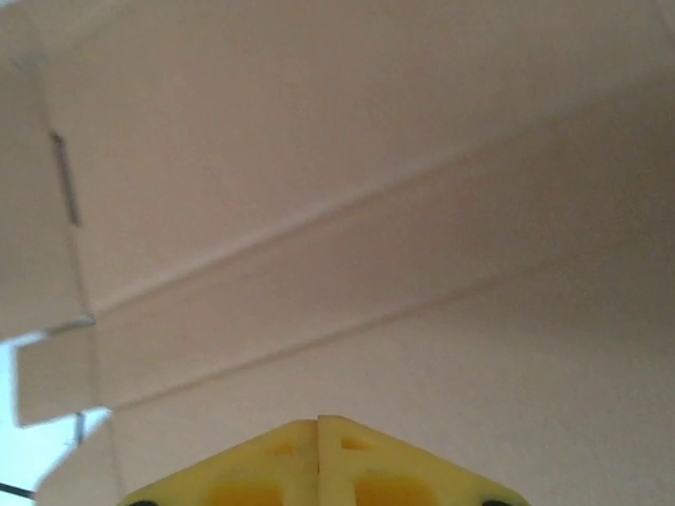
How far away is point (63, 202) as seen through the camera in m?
0.290

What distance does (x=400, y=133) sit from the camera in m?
0.219

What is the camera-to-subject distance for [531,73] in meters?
0.203

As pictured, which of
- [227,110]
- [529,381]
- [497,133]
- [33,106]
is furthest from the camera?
[33,106]

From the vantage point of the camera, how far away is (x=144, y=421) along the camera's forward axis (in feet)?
0.792

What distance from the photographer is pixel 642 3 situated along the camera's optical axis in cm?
19.2

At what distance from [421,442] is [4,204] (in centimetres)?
28.3

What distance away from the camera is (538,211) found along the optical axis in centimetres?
19.3

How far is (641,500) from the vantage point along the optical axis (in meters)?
0.165

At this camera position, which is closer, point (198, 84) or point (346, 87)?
point (346, 87)

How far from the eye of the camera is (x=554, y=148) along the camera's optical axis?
0.195 meters

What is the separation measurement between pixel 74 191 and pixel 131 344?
0.100 metres

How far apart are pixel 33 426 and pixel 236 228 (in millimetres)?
158

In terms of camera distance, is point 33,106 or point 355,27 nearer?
point 355,27

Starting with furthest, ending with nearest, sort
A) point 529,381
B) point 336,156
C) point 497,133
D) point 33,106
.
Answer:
point 33,106 → point 336,156 → point 497,133 → point 529,381

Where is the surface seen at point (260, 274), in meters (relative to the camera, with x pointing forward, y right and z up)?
(0.232, -0.035, -0.010)

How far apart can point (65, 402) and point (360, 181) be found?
190 mm

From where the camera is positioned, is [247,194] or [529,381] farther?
[247,194]

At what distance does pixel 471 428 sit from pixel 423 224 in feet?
0.255

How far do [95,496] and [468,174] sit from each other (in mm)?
227

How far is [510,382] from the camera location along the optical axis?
0.608 ft

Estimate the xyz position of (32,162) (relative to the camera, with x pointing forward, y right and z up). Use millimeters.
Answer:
(307, -187, 55)

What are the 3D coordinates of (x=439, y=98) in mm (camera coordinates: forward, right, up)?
(215, 41, 63)
